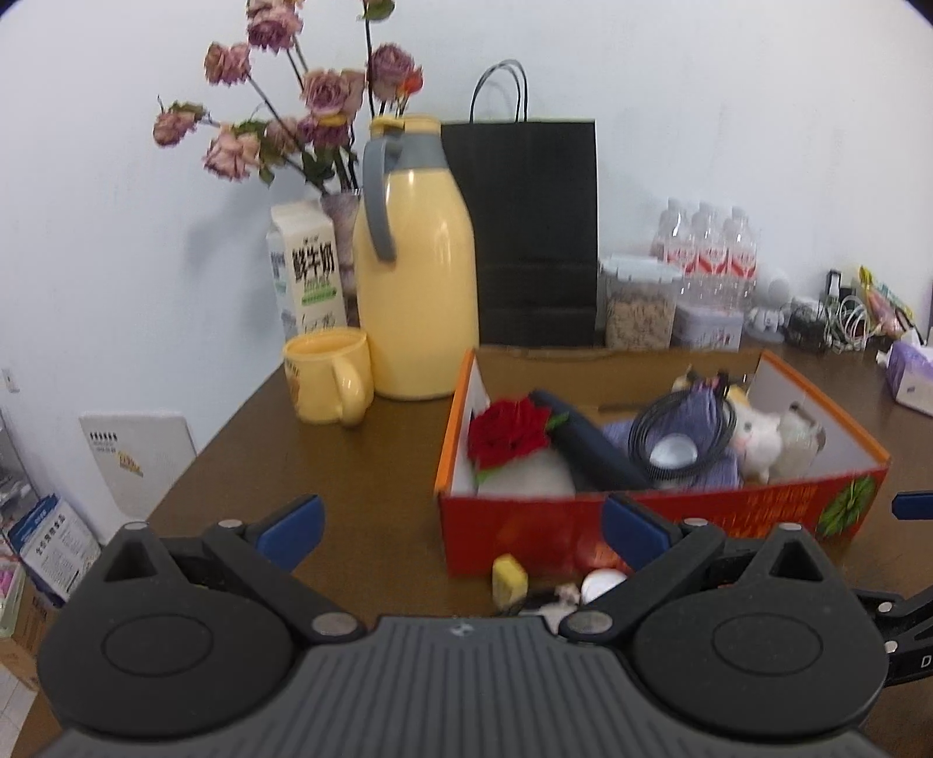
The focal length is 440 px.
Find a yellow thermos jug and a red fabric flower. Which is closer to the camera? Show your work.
Yellow thermos jug: pixel (413, 235), depth ≈ 41.9 cm
Red fabric flower: pixel (510, 430), depth ≈ 28.1 cm
Comparison: 28.1 < 41.9
Closer: red fabric flower
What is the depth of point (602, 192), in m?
0.621
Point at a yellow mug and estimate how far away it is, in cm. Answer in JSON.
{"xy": [328, 372], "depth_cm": 42.2}
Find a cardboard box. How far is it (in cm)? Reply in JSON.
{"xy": [555, 535], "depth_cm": 23.0}
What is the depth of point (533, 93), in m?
0.558
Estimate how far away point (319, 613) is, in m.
0.061
